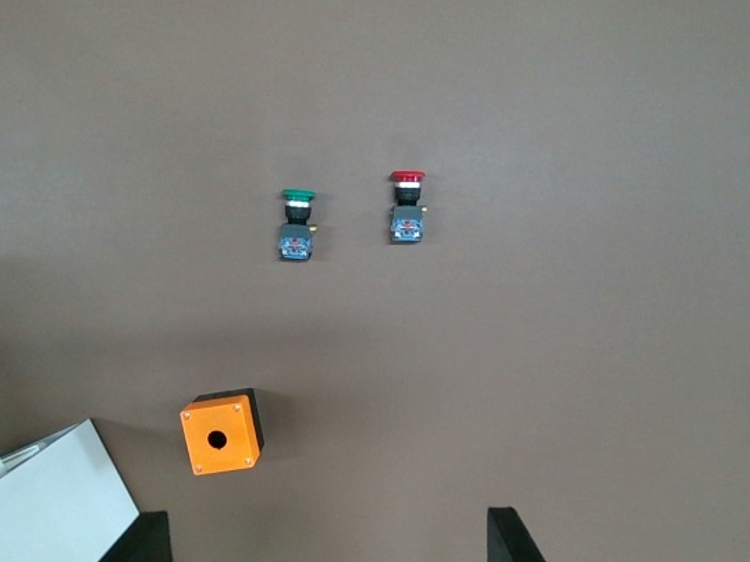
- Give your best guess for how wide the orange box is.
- 0.084 m
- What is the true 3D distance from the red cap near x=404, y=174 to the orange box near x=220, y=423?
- 0.348 m
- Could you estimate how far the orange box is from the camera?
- 0.607 m
